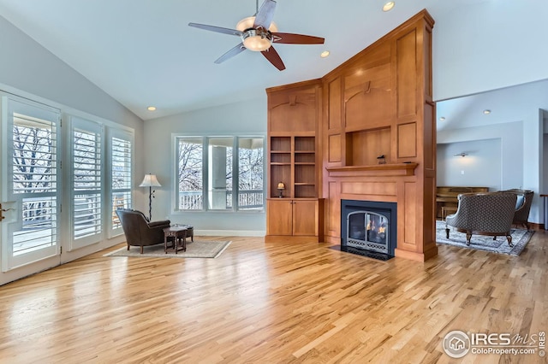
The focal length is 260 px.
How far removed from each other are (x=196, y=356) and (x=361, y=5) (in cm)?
442

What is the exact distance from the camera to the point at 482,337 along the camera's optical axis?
216 cm

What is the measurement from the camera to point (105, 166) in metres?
5.11

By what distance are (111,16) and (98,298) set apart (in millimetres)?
3215

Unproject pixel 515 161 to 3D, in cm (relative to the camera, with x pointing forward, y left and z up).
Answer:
(758, -691, 60)

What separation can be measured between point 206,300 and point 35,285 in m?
2.27

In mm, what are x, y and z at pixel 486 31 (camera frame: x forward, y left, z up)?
(3971, -3195, 2269)

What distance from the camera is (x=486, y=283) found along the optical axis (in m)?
3.32

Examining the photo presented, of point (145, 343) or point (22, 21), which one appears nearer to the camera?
point (145, 343)

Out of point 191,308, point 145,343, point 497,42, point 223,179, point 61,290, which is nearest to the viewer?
point 145,343

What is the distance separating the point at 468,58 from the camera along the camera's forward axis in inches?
163

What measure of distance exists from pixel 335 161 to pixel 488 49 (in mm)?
2922

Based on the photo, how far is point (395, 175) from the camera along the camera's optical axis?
451cm

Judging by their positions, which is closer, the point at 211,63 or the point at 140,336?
the point at 140,336

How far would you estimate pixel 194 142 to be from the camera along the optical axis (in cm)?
645

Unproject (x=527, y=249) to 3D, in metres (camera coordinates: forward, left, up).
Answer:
(4.95, -4.75, -1.26)

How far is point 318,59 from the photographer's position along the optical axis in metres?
4.80

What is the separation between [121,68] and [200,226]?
3687 millimetres

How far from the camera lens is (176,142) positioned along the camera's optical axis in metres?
6.43

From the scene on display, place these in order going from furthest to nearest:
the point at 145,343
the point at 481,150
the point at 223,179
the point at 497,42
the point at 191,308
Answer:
the point at 481,150
the point at 223,179
the point at 497,42
the point at 191,308
the point at 145,343

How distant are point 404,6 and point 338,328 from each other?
4.41 meters

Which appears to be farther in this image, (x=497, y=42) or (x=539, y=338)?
(x=497, y=42)

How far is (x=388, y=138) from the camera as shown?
4.91 metres
